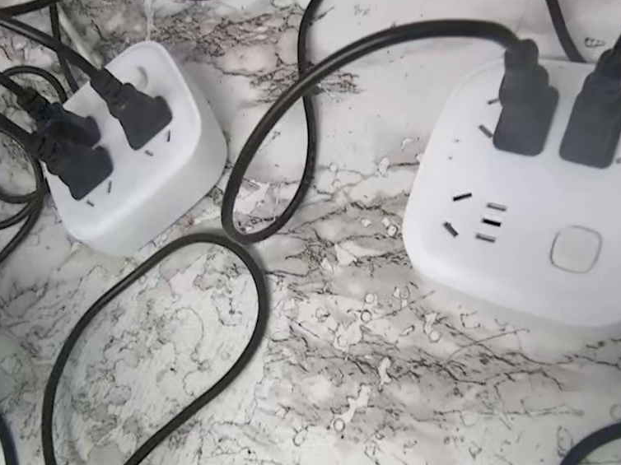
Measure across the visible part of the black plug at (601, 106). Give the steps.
Actual size: about 4.0 cm
Edge pixels: (583, 165), (617, 54)
Size in pixels = sqrt((617 - 583)^2 + (165 - 54)^2) = 116 px
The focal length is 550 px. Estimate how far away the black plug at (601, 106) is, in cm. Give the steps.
Depth = focal length * actual size / size in pixels = 550 * 4.0 / 116 = 19.0 cm
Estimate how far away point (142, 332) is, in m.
0.30
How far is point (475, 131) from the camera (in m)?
0.23
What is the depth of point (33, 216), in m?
0.35
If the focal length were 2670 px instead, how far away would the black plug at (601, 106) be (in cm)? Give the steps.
Depth = focal length * actual size / size in pixels = 2670 * 4.0 / 116 = 92.1 cm
